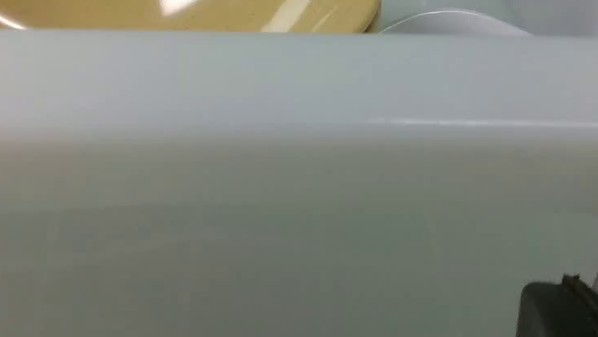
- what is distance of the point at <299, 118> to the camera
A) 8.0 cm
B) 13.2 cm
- B
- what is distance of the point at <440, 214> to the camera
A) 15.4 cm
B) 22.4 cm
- A
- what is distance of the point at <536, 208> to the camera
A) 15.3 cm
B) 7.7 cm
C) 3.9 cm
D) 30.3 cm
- A
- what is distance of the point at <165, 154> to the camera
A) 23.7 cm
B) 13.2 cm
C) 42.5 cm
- B
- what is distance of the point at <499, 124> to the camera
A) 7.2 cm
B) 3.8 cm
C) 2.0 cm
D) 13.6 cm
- D
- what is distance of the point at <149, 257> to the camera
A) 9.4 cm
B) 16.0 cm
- B
